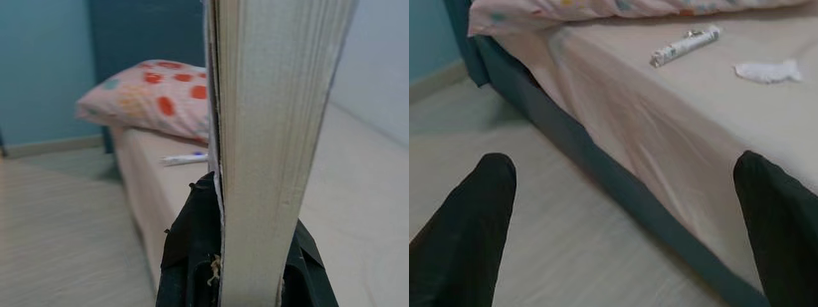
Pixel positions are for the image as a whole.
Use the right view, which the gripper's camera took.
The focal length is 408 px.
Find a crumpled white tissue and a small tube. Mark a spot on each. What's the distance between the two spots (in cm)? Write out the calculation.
Crumpled white tissue: at (767, 71), depth ≈ 64.4 cm
Small tube: at (685, 47), depth ≈ 70.4 cm
Offset in the image plane ≈ 12.7 cm
Depth offset = 70.4 − 64.4 = 6.0 cm
Straight-line distance = √(offset in the image plane² + depth offset²) = √(12.7² + 6.0²) = 14.0 cm
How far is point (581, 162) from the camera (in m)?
1.073
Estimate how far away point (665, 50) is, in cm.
69.6
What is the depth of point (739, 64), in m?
0.663
